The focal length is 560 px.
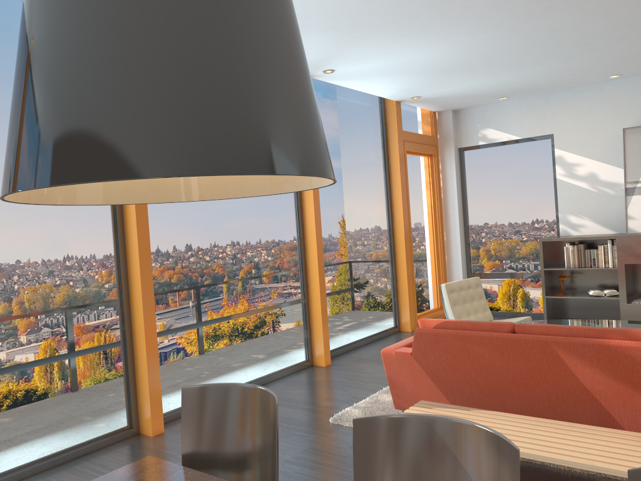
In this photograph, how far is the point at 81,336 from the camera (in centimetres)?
405

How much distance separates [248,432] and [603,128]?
6.97m

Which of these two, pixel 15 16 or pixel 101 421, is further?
pixel 101 421

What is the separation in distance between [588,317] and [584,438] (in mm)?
5101

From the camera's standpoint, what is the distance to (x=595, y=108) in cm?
734

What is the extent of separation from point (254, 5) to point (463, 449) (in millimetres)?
1245

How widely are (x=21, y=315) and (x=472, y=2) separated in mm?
3951

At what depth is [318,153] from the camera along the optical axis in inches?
35.2

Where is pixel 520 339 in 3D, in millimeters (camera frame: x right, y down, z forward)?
(1176, 612, 3264)

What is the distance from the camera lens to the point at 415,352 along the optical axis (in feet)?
12.2

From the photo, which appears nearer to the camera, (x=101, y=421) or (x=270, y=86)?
(x=270, y=86)

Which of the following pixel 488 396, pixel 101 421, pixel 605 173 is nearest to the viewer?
pixel 488 396

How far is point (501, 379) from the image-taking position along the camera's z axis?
3.40m

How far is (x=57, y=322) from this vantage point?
3.92 meters

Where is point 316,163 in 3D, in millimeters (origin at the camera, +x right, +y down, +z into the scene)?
(-6, -115, 878)

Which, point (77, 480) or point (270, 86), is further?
point (77, 480)

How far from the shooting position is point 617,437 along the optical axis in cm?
281

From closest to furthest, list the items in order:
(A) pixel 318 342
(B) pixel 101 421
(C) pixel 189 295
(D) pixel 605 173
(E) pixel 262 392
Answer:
(E) pixel 262 392 < (B) pixel 101 421 < (C) pixel 189 295 < (A) pixel 318 342 < (D) pixel 605 173

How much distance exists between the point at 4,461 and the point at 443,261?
637 cm

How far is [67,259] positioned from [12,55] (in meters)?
1.43

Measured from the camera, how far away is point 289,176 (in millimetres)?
1197

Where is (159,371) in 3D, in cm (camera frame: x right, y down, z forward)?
(-126, 106, 434)

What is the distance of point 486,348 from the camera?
3.41 metres
